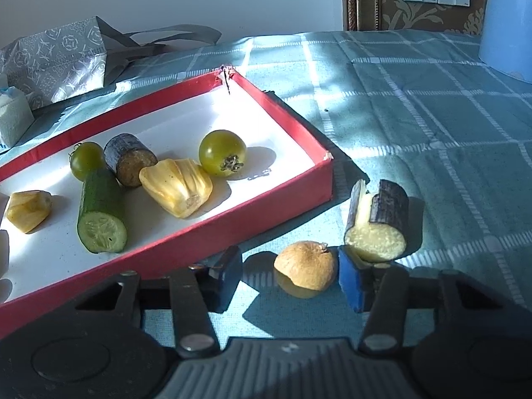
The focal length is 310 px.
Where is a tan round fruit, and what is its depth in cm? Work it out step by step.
Location: (306, 265)
Edges: (284, 290), (327, 247)
Size in pixels = sqrt((327 - 284)^2 + (290 - 247)^2) = 61 px
Real size ≈ 3.0 cm
Distance = focal length * real size / size in pixels = 310 * 3.0 / 61 = 15.2 cm
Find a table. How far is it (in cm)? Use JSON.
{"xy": [487, 171], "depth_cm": 21.4}
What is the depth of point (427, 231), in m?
0.177
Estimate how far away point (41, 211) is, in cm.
19.3
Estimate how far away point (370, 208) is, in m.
0.156
